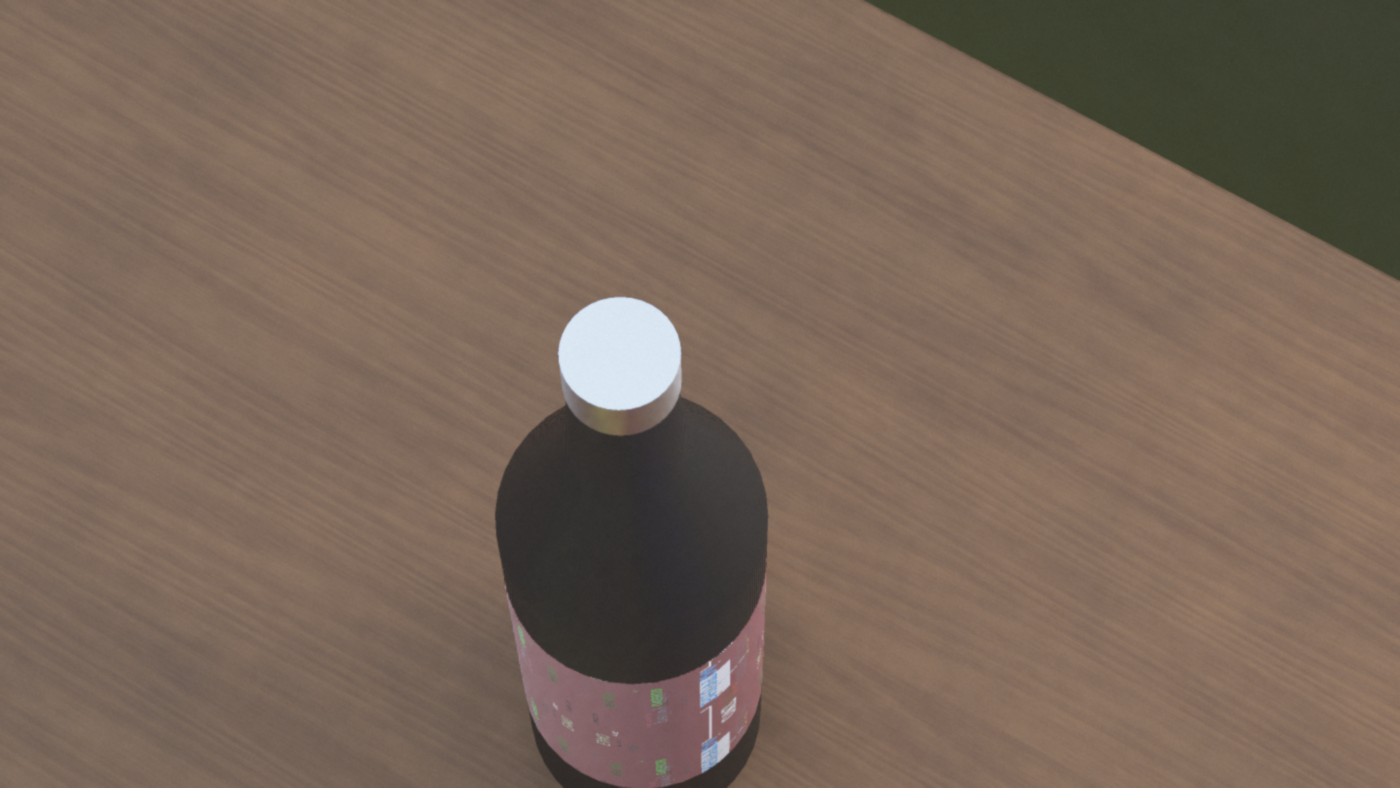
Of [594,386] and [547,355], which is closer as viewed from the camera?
[594,386]

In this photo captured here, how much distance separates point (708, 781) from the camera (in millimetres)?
1049

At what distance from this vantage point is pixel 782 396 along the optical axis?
112.6 cm

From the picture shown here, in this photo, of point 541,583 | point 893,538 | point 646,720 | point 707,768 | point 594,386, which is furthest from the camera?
point 893,538

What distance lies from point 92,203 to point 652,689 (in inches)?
13.11

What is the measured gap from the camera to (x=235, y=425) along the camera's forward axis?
3.686ft

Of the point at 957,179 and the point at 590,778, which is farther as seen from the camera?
the point at 957,179

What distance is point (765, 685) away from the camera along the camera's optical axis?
1.087 m

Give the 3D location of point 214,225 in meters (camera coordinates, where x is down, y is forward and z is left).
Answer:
(-0.059, 1.152, 0.170)

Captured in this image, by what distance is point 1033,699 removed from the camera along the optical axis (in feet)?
3.559

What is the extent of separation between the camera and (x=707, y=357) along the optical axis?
1132 millimetres

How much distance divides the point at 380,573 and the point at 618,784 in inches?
4.93

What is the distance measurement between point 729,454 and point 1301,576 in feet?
0.935

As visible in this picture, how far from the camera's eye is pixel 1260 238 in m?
1.148

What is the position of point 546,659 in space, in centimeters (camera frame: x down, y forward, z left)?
(7.6, 94.1, 4.4)

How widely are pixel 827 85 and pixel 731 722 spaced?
0.269 metres

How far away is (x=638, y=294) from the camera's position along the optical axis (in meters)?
1.141
